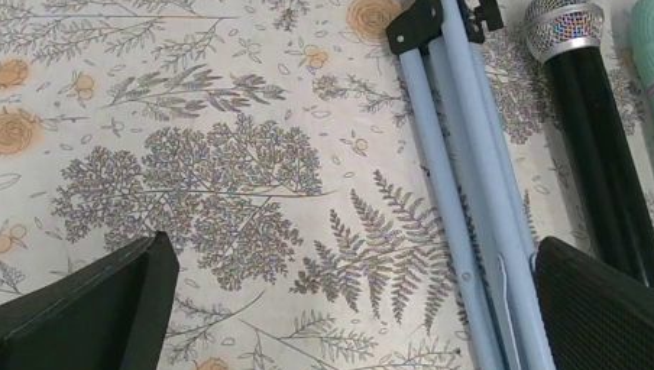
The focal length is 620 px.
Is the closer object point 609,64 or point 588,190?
point 588,190

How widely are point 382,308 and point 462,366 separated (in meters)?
0.06

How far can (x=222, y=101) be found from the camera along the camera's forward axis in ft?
1.28

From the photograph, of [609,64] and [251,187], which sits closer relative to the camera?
[251,187]

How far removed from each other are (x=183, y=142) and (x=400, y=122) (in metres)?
0.14

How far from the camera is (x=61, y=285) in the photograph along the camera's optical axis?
0.11 m

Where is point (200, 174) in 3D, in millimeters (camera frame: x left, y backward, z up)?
(75, -377, 7)

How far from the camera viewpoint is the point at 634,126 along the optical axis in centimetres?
40.5

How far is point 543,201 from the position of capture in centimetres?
38.5

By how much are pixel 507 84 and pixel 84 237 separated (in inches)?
10.99

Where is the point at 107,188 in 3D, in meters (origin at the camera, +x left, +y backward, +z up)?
(0.127, -0.370, -0.002)

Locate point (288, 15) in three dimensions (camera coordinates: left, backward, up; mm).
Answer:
(25, -412, 113)

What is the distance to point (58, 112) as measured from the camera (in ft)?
1.26

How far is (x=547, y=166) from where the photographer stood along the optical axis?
0.39 metres

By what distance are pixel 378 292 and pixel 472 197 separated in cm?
7.7

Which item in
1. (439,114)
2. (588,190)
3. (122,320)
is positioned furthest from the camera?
(439,114)

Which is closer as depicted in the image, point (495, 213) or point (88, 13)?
point (495, 213)

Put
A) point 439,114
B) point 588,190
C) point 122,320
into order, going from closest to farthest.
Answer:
point 122,320, point 588,190, point 439,114

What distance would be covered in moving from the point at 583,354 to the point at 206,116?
1.010 ft

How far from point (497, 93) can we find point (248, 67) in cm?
16.4

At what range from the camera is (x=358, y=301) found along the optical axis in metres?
0.36

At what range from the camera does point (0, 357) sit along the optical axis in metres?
0.08

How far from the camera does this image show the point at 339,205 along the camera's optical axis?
37.6 cm
